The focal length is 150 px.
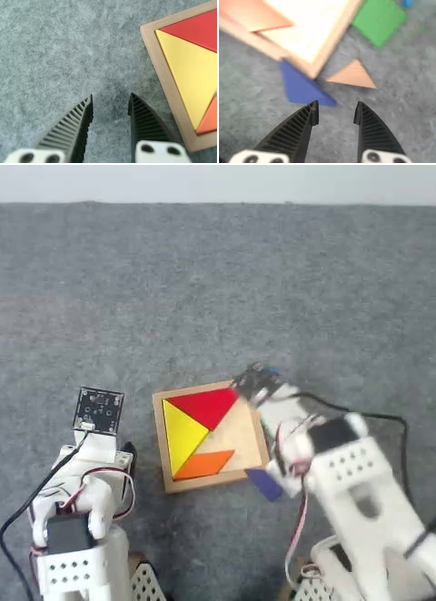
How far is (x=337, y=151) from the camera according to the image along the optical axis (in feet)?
0.59

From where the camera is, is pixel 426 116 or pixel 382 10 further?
pixel 426 116

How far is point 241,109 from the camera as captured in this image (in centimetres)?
16.1

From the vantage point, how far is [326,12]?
0.13 metres

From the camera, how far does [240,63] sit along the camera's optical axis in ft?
0.48

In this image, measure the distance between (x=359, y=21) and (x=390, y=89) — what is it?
0.08m

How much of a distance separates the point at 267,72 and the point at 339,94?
0.246 ft

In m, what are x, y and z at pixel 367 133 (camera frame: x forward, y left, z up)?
(0.090, -0.024, -0.031)

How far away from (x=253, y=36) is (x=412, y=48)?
14.5cm

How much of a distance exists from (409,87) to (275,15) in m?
0.15

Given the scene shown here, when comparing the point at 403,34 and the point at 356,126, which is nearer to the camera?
the point at 403,34

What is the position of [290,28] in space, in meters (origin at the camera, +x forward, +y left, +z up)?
(0.134, 0.031, 0.045)

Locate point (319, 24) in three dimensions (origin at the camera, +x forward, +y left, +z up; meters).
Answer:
(0.134, 0.006, 0.048)

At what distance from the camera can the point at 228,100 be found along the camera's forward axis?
0.517 feet

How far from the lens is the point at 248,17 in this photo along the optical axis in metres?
0.13

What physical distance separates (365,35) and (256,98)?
122 mm

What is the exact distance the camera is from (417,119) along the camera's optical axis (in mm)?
170

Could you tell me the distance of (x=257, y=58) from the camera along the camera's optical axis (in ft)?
0.48

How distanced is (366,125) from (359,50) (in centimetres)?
7.5

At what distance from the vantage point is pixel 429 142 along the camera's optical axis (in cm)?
18.0

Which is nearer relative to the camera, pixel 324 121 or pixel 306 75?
pixel 306 75
